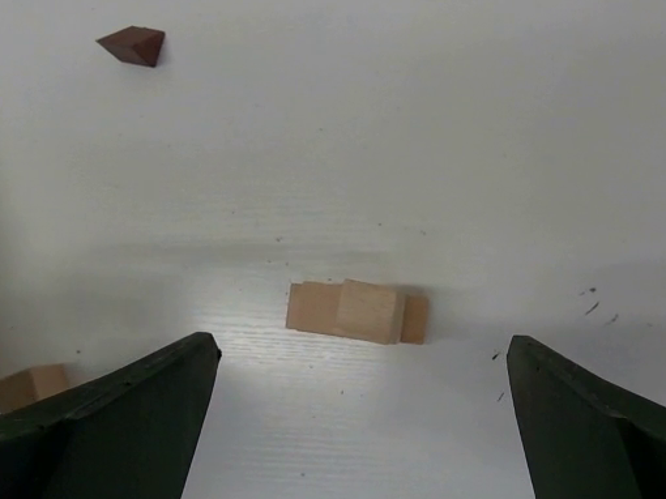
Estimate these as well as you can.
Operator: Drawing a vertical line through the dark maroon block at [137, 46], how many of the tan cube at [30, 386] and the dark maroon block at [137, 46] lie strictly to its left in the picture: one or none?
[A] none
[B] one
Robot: B
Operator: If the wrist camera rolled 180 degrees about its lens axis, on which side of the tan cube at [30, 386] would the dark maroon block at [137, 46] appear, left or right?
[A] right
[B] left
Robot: B
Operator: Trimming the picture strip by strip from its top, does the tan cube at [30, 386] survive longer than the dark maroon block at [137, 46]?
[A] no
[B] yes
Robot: B
